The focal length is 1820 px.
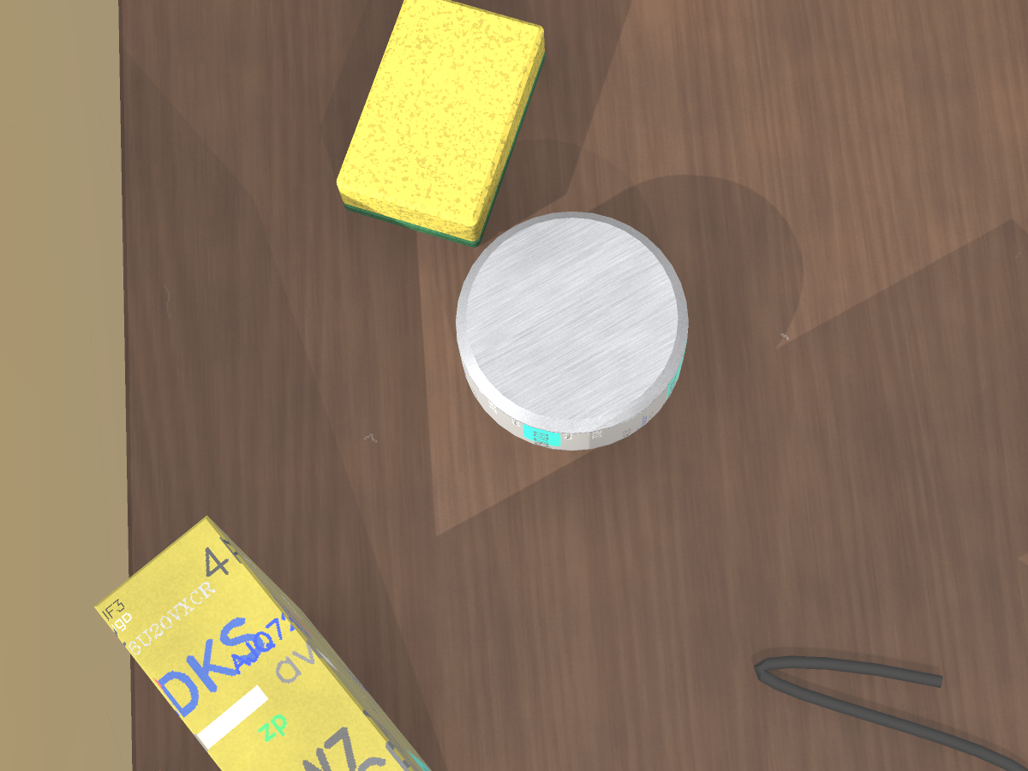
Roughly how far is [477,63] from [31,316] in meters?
0.36

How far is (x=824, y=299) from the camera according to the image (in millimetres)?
696

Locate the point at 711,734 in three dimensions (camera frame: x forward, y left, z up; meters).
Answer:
(0.654, -0.071, -0.126)

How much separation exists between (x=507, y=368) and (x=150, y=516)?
0.483 ft

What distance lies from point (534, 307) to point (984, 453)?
0.581 feet

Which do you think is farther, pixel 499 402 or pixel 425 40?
pixel 425 40

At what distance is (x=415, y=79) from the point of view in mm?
698

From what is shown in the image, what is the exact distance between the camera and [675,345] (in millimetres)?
658

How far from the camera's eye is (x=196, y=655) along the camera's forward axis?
0.49 metres

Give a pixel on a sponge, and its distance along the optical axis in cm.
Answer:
(442,119), 69.3 cm

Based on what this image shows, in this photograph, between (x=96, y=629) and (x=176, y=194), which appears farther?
(x=96, y=629)

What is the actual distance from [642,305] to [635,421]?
0.04 m

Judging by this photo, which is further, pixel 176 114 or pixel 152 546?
pixel 176 114

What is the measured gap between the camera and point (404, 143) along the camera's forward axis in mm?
691

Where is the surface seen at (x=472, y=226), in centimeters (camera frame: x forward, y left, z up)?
(68.4, 1.6, 6.0)

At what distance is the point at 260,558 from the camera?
2.221 ft

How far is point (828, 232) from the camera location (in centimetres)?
70.3

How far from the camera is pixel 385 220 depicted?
2.326 ft
